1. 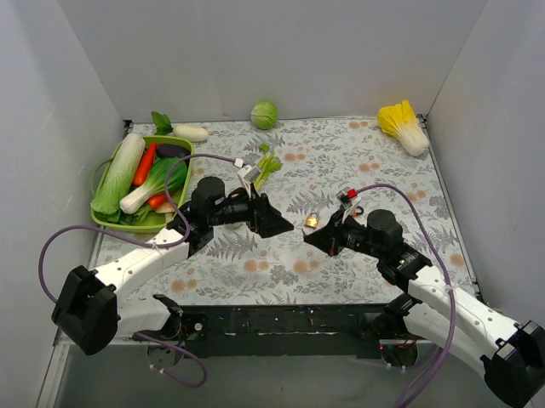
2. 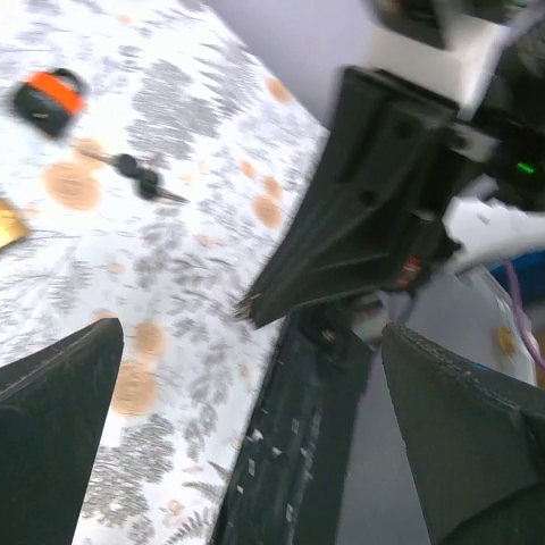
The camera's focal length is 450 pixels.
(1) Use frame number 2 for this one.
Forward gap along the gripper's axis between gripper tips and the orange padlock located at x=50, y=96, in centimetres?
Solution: About 25.5 cm.
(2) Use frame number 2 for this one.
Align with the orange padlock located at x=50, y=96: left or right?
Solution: Left.
